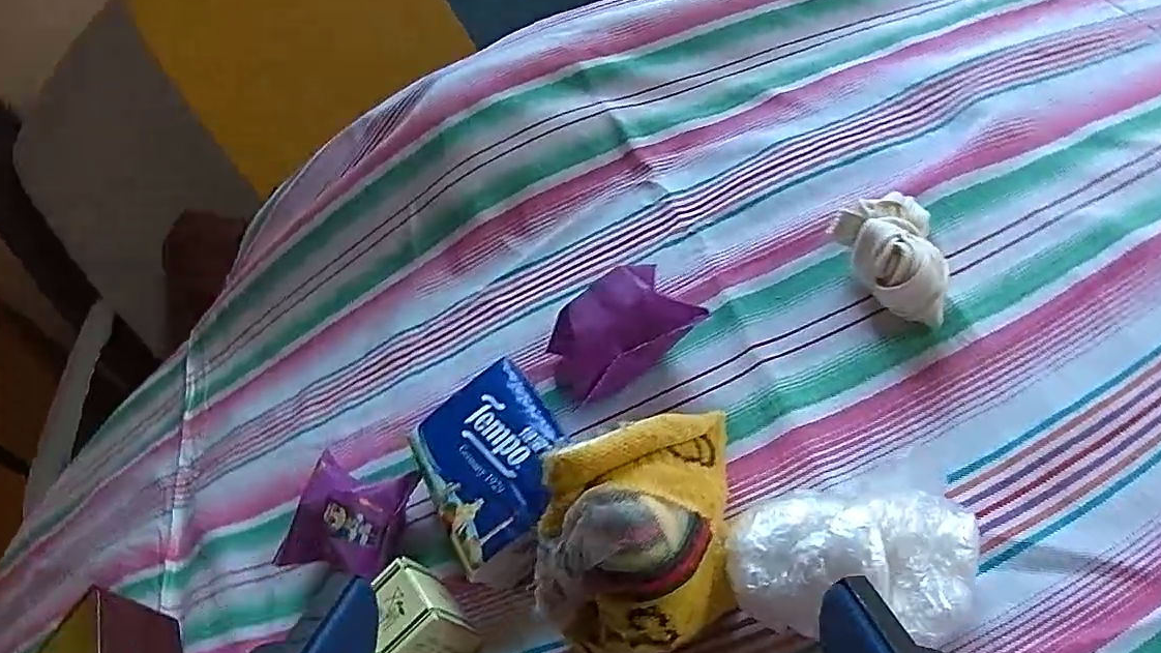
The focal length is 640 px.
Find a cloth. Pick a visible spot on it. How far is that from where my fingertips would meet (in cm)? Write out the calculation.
Where the fingertips would meet: at (601, 577), depth ≈ 12.9 cm
Cloth: at (631, 536), depth ≈ 15.4 cm
Forward = object depth - fingertip depth = 15.4 - 12.9 = 2.5 cm
Right of the fingertips ≈ 0.8 cm
Down from the fingertips ≈ -0.3 cm
Straight-line distance = sqrt(forward^2 + right^2 + down^2) = sqrt(2.5^2 + 0.8^2 + (-0.3)^2) = 2.6 cm
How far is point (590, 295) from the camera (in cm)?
23.1
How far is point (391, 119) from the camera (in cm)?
36.7
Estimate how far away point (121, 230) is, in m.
0.785
